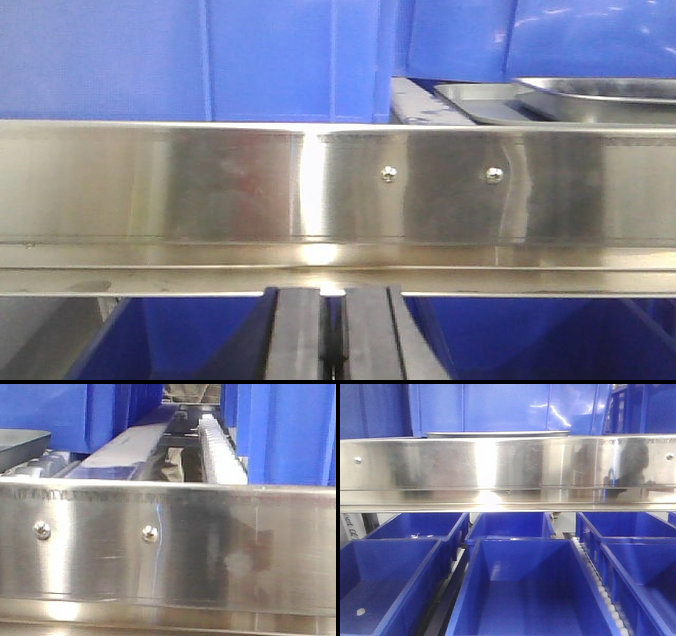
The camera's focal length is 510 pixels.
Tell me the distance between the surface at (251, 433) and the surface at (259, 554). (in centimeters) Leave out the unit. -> 7.2
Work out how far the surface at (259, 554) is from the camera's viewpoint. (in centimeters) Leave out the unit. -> 25.3
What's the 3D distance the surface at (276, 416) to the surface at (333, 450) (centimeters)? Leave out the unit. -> 3.5
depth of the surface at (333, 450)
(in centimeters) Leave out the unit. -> 27.9
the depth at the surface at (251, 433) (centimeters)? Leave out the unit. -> 28.6
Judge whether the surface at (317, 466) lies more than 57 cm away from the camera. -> nope
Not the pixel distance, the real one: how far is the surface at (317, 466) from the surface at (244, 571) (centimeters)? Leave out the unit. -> 7.3
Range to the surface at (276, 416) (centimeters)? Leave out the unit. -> 28.1
